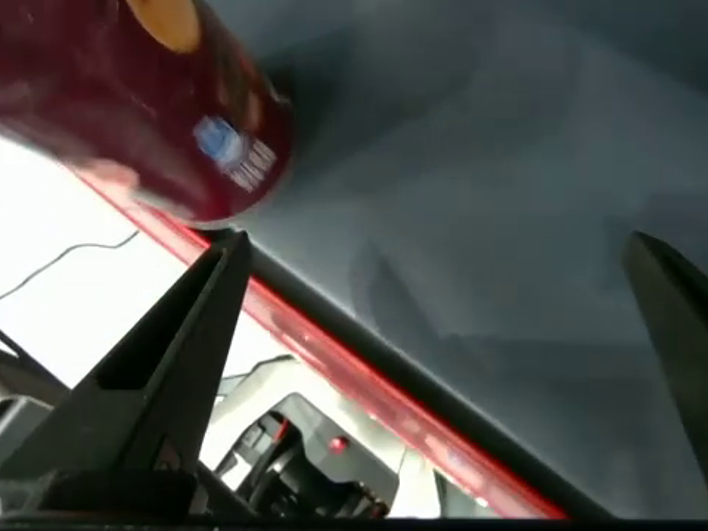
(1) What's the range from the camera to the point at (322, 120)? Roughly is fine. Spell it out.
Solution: Nineteen centimetres
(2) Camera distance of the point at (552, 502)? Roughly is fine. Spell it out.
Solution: Fifteen centimetres
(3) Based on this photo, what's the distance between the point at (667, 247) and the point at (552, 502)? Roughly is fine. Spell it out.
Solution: Nine centimetres
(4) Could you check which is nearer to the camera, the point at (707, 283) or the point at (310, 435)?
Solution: The point at (707, 283)
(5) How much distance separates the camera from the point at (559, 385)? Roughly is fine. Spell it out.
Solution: Fifteen centimetres
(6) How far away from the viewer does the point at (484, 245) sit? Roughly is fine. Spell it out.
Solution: Sixteen centimetres
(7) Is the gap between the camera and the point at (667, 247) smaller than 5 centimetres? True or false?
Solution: False
